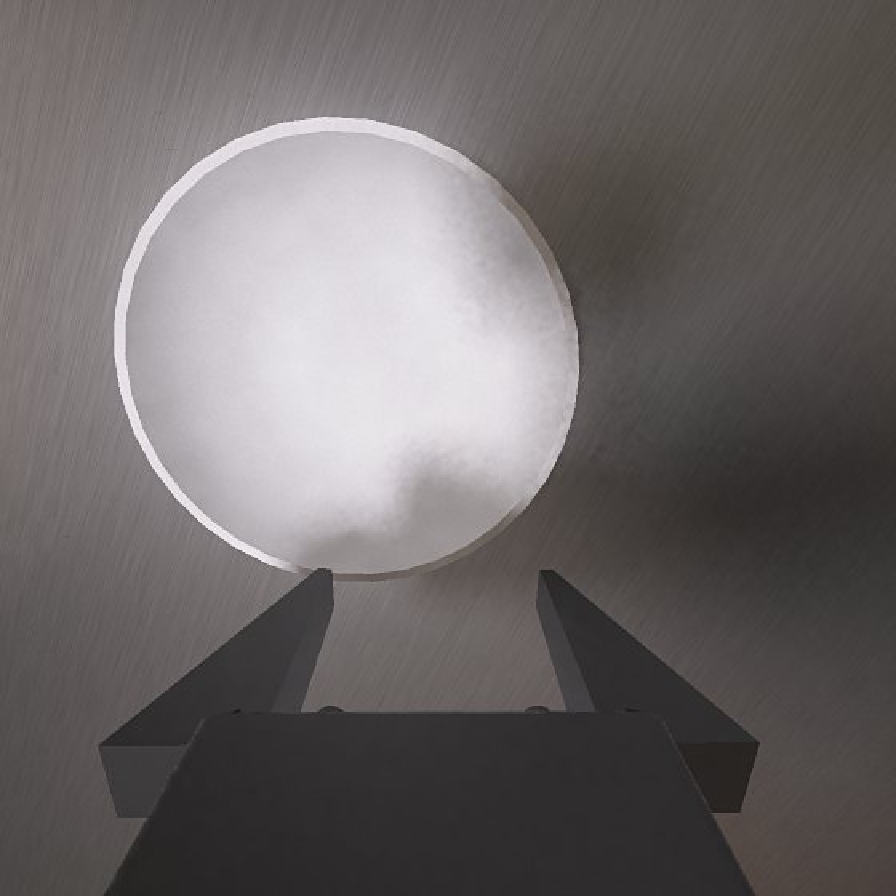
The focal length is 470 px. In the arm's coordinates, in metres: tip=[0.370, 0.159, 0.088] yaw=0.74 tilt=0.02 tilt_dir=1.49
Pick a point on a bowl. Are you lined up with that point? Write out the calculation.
Bowl: at (346, 349)
Where the gripper would land: (434, 515)
Offset right in the picture ≈ -0.034 m
Offset up in the picture ≈ 0.069 m
Picture right, in the arm's axes = (cos(yaw), sin(yaw)) = (cos(0.74), sin(0.74)) = (0.738, 0.674)
Picture up, in the arm's axes = (-sin(yaw), cos(yaw)) = (-0.674, 0.738)
Move = offset right × picture right + offset up × picture up = -0.034 × (0.738, 0.674) + 0.069 × (-0.674, 0.738) = (-0.072, 0.028) m
Target = tip + move = (0.370, 0.159) + (-0.072, 0.028) = (0.298, 0.187) m
Length of the move = √((-0.072)² + 0.028²) = 0.077 m
Lined up (within 0.02 m)? 0.077 ≥ 0.02, so no
